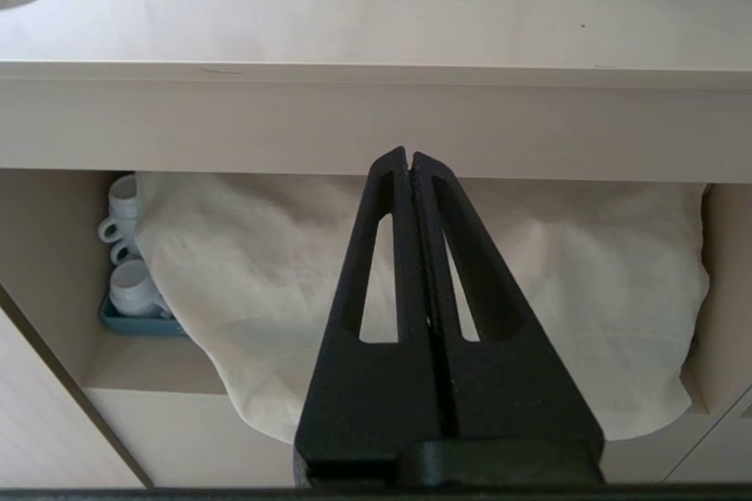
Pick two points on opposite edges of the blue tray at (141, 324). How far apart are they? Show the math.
Real size ≈ 11.4 cm
Opposite edges: (100, 310), (179, 337)
Size in the image = sqrt((179 - 100)^2 + (337 - 310)^2) = 83 px
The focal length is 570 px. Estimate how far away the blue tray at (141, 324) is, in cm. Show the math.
Distance from the camera = focal length * real size / size in the image = 570 * 11.4 / 83 = 78.3 cm
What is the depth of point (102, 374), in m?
0.754
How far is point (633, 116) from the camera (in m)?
0.393
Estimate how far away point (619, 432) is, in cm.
70.1
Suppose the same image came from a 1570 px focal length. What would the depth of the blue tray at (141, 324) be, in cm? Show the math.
Distance from the camera = focal length * real size / size in the image = 1570 * 11.4 / 83 = 215.6 cm
